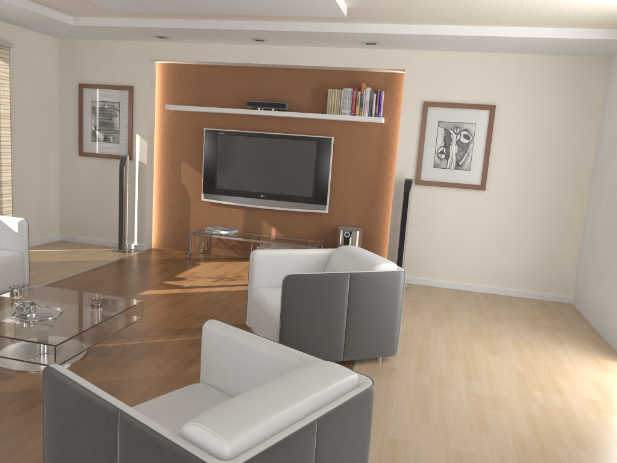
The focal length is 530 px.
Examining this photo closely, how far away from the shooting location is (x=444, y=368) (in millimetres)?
3695

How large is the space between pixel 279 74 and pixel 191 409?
483 centimetres

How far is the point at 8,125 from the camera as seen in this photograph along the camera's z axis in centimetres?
591

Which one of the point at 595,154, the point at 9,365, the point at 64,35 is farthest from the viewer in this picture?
the point at 64,35

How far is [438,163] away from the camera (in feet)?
18.8

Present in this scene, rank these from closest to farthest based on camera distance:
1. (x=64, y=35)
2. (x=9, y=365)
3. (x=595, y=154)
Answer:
1. (x=9, y=365)
2. (x=595, y=154)
3. (x=64, y=35)

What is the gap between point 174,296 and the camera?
16.0 feet

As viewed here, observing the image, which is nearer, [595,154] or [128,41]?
[595,154]

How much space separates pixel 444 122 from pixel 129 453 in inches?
193

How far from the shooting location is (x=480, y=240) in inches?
227

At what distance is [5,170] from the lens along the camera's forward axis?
5.93 m

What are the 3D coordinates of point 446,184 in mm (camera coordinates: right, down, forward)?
(1479, -508, 5740)

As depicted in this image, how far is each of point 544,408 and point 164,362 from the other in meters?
2.38

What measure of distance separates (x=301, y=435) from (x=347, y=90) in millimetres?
4928

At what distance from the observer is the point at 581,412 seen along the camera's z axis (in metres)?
3.19

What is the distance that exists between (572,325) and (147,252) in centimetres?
474

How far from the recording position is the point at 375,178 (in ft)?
20.2

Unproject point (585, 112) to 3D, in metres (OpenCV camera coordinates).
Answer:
(2.78, -1.19, 5.36)

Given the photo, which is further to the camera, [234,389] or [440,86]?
[440,86]

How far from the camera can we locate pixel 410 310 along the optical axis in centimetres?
497

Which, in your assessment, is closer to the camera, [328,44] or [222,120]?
[328,44]

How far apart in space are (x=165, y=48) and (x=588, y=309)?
534 cm

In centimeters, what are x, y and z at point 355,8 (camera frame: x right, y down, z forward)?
(39, -184, 442)
